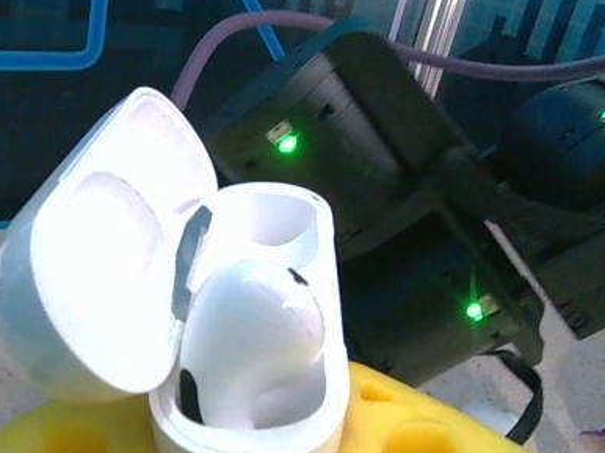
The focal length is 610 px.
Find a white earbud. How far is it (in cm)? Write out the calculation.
Location: (254, 331)
Edges: (184, 338), (321, 353)
Span in the image = √((321 − 184)² + (353 − 338)²) = 138 px
Actual span ≈ 1.5 cm
Distance from the camera = focal length × actual span / span in the image = 610 × 1.5 / 138 = 6.6 cm
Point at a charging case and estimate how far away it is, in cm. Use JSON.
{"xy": [88, 314], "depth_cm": 5.6}
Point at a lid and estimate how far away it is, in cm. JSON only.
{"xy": [97, 232], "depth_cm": 6.7}
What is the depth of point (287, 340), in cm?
6.2
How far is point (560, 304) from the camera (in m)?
0.181
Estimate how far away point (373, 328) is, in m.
0.204
